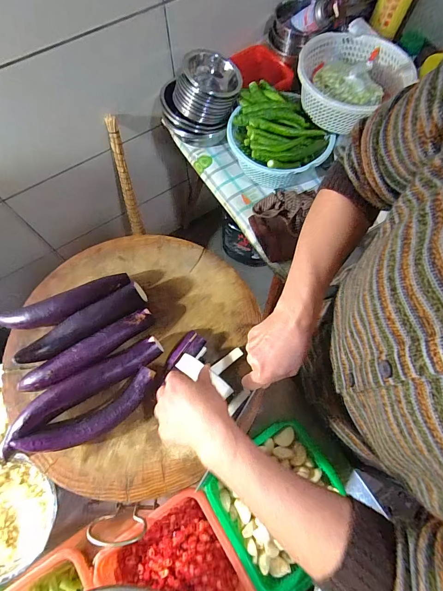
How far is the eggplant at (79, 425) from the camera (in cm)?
44.9
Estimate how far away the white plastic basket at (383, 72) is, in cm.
78.8
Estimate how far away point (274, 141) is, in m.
0.78
